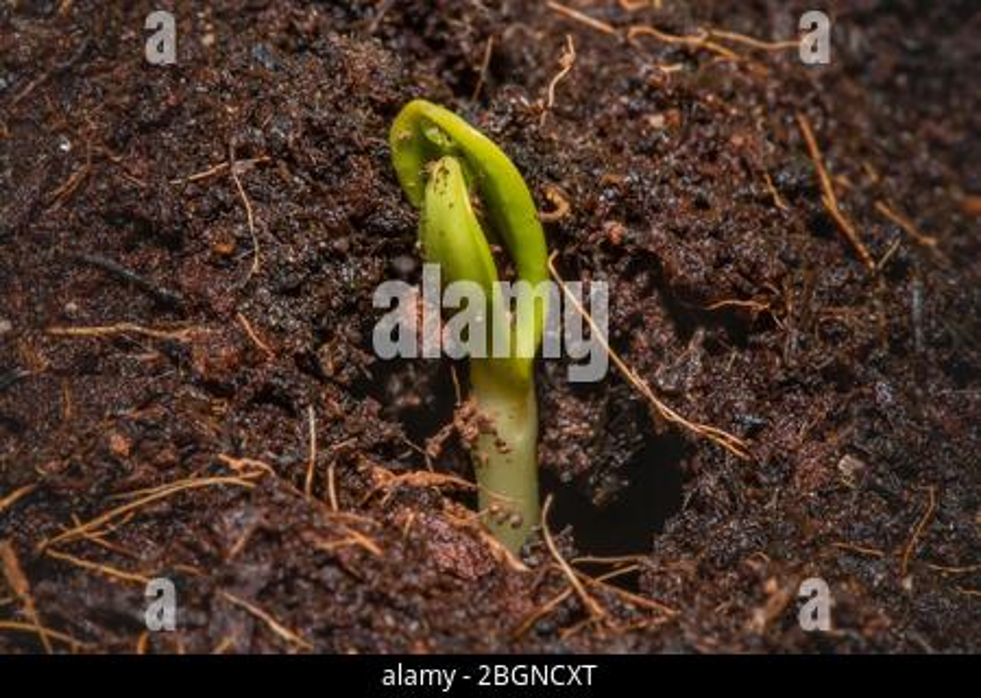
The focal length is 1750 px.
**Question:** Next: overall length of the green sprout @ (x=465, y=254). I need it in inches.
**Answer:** 1.6

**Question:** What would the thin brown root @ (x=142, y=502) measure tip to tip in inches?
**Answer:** 0.8

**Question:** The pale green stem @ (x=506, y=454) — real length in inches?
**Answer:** 0.7

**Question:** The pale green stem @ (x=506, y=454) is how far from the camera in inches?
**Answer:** 6.5

